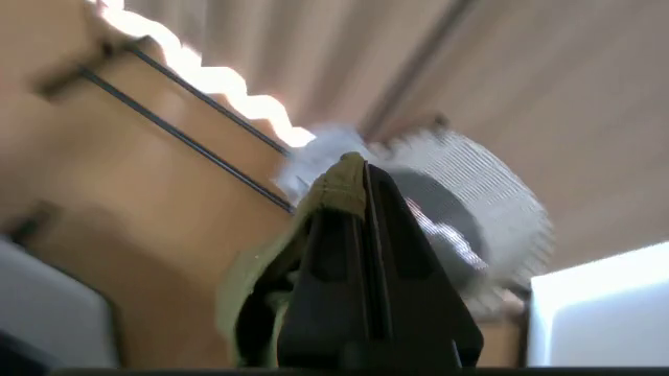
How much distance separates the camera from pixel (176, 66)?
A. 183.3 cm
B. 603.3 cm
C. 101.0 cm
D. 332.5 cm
C
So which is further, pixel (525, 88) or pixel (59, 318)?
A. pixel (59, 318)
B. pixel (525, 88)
B
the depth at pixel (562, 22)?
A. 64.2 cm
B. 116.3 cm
A
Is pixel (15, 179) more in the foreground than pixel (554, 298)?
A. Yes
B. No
A
